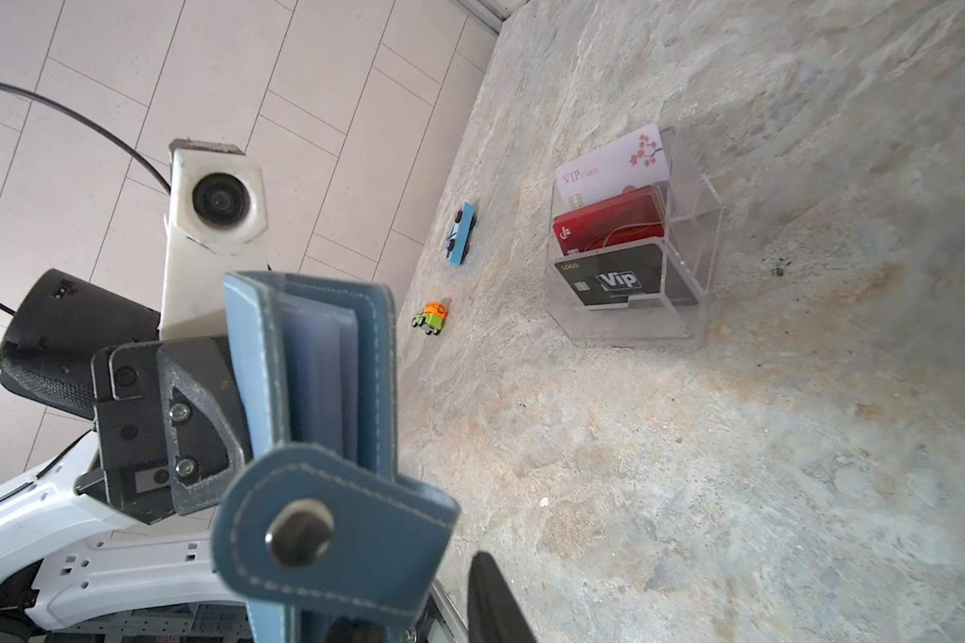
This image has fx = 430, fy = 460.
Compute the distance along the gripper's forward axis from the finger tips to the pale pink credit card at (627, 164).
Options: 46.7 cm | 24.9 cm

24.9 cm

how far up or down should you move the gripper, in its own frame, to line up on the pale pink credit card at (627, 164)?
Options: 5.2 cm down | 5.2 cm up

5.2 cm up

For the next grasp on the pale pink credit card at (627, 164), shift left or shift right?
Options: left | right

right

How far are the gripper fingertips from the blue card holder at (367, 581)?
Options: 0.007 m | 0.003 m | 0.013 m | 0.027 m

0.027 m

